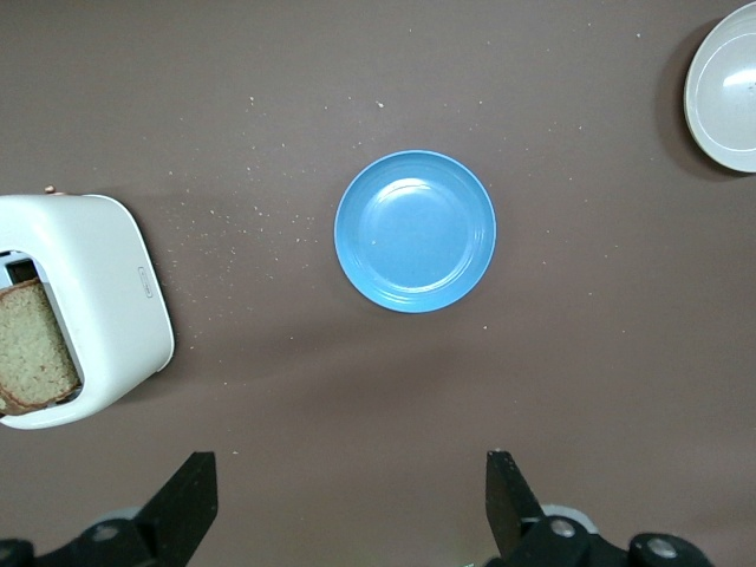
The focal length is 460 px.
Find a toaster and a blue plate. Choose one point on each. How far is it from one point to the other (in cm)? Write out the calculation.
Toaster: pixel (79, 242), depth ~ 43.7 cm
Blue plate: pixel (416, 221), depth ~ 57.3 cm
Offset in the image plane ~ 33.7 cm
Depth offset = 57.3 - 43.7 = 13.6 cm
Straight-line distance = sqrt(offset in the image plane**2 + depth offset**2) = sqrt(33.7**2 + 13.6**2) = 36.3 cm
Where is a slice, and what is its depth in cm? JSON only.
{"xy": [38, 372], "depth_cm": 40.5}
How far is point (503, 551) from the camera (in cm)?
12.5
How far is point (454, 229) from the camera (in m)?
0.57
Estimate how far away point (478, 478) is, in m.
0.65
